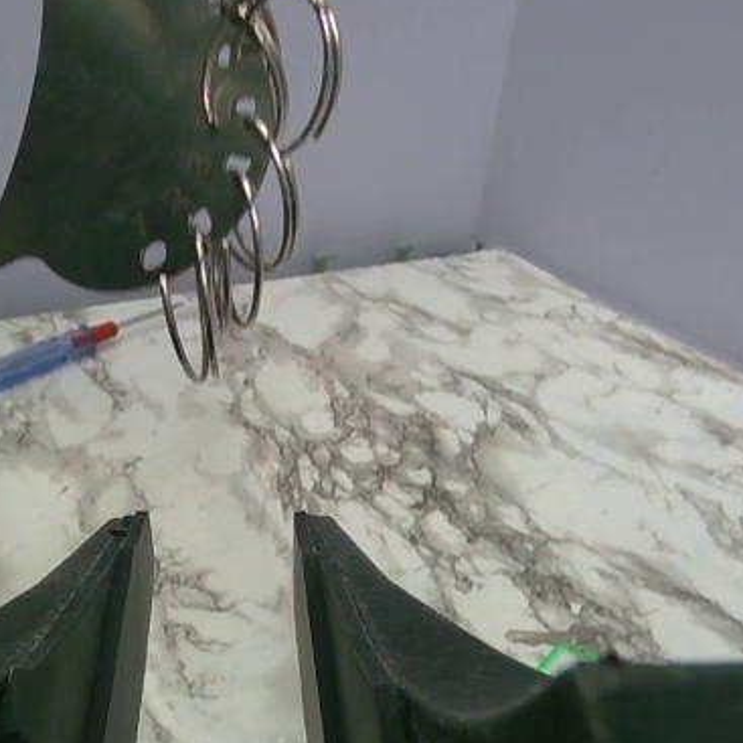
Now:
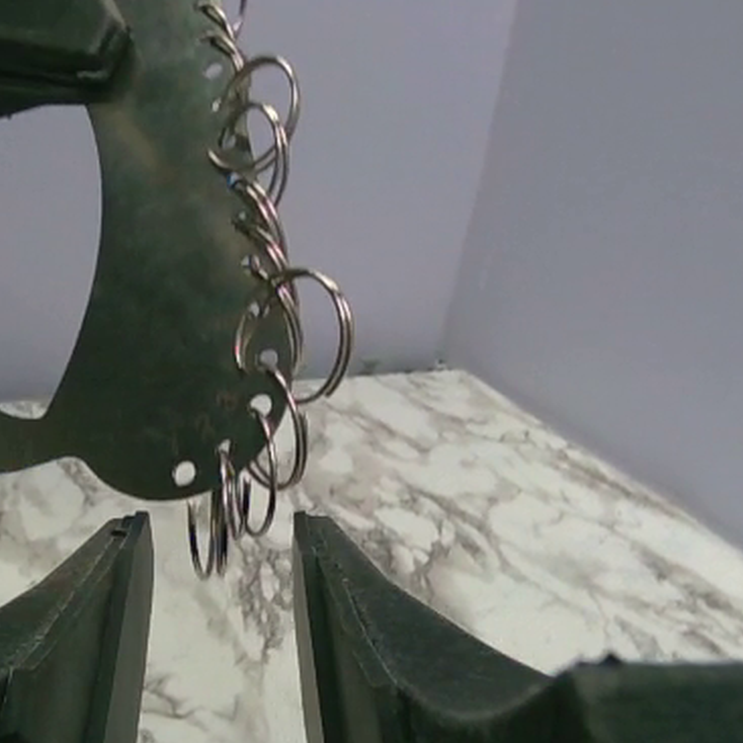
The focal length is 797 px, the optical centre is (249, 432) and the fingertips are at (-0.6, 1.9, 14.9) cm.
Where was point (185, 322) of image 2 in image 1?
[144, 81]
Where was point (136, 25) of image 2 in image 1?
out of view
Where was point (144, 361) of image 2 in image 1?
[101, 134]
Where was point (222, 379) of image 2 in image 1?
[192, 139]
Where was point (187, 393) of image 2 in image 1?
[152, 163]
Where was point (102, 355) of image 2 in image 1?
[53, 136]
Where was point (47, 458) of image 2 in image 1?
[1, 263]
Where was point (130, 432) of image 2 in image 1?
[90, 218]
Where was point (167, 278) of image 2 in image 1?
[120, 35]
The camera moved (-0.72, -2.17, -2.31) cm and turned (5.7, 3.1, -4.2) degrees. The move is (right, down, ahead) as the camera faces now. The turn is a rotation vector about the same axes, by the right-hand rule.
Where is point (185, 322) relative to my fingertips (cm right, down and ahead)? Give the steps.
Same point in image 1: (144, 81)
Lens distortion: small
With the camera's turn undone = (144, 81) rotated by (-5.7, -3.1, 4.2) degrees = (127, 162)
Parallax in y = 162 - 322 = -160 px
Pixels from centre = 162 - 432 = -270 px
Depth = (focal length * move down - pixels from centre * move ahead) / parallax = (797 * (-2.17) - (-270) * (-2.31)) / (-160) = (-1729.49 - 623.7) / (-160) = -2353.19 / (-160) = 14.7 cm
Right of the camera = (x - centre x) * depth / focal length = (185 - 249) * 14.7 / 797 = -1.2 cm
Down from the camera = (y - centre y) * depth / focal length = (322 - 432) * 14.7 / 797 = -2.0 cm
Offset = (right, down, depth) - fingertips = (-1.2, -2.0, 14.7) - (-0.6, 1.9, 14.9) = (-0.6, -3.9, -0.2) cm
If I closed now, would that point be between the fingertips? no
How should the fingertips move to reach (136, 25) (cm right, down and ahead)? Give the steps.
Same point in image 1: out of view, so can't triangulate
Depth ≈ 17.5 cm
Right of the camera = (x - centre x) * depth / focal length = (136 - 249) * 17.5 / 797 = -2.5 cm
Down from the camera = (y - centre y) * depth / focal length = (25 - 432) * 17.5 / 797 = -8.9 cm
Offset = (right, down, depth) - fingertips = (-2.5, -8.9, 17.5) - (-0.6, 1.9, 14.9) = (-1.9, -10.8, 2.6) cm
If I closed now, would that point be between the fingertips? no
